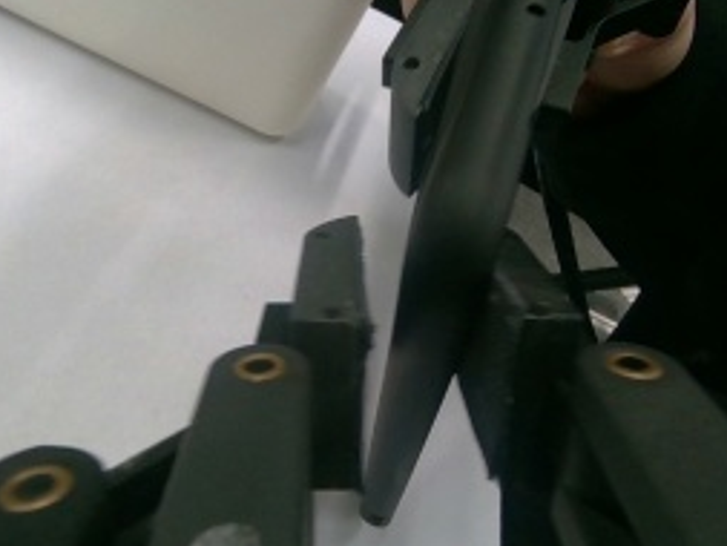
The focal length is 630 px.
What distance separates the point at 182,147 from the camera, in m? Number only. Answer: 0.293
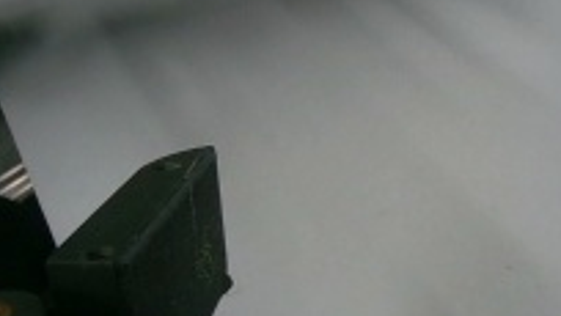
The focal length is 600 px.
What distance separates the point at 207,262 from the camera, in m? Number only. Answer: 0.097
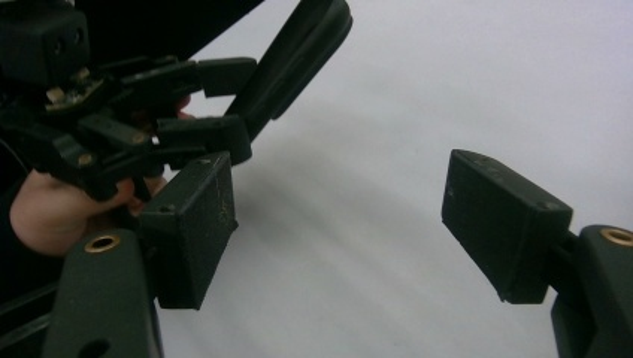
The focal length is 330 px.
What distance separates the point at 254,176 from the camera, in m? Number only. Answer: 0.296
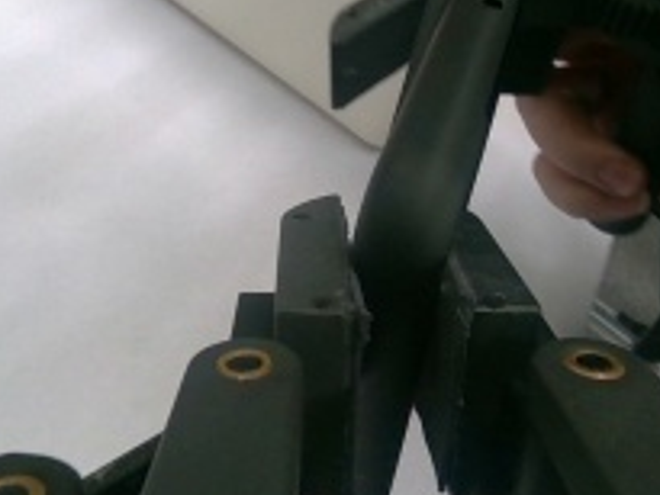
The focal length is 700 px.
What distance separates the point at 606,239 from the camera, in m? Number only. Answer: 0.410
